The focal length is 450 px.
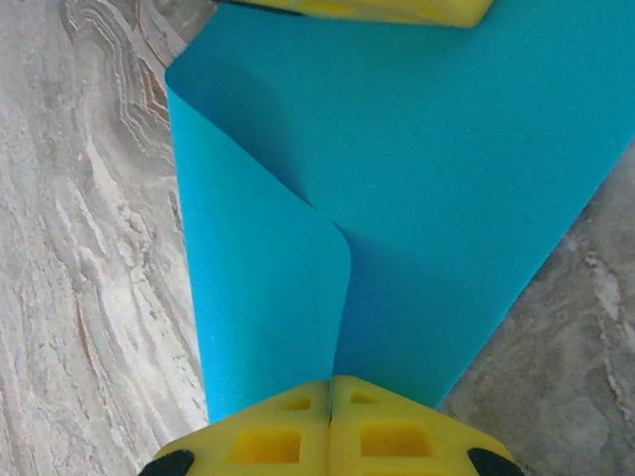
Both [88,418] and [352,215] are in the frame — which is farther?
[88,418]

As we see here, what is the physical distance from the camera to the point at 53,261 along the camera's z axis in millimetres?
154

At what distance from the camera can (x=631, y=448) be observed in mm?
72

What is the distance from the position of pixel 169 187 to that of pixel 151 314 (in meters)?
0.037

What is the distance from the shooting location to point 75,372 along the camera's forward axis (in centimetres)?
14.7

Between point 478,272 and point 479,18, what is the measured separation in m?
0.045

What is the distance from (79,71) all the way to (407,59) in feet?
0.384

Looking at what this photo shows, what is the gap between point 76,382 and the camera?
5.77 inches

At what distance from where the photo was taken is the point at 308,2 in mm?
79

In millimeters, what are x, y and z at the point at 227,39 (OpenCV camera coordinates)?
(-22, -48, 106)

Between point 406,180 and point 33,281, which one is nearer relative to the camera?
point 406,180

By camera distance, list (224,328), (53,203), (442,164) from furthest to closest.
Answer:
(53,203), (224,328), (442,164)

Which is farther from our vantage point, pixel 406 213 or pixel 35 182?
pixel 35 182

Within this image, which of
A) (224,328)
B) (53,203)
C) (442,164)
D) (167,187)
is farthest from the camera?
(53,203)

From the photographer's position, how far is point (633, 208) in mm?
72

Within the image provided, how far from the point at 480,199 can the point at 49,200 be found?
0.474ft

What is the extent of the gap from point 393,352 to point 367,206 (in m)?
0.029

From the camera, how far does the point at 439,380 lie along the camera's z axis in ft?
0.278

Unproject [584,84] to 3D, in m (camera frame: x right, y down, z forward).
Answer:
(0.044, -0.025, 0.071)

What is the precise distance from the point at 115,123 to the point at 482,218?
0.114 meters

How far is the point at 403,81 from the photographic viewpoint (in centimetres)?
8.6

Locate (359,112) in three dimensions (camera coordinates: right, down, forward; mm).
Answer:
(9, -26, 90)

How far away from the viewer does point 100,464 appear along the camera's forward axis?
5.52 inches
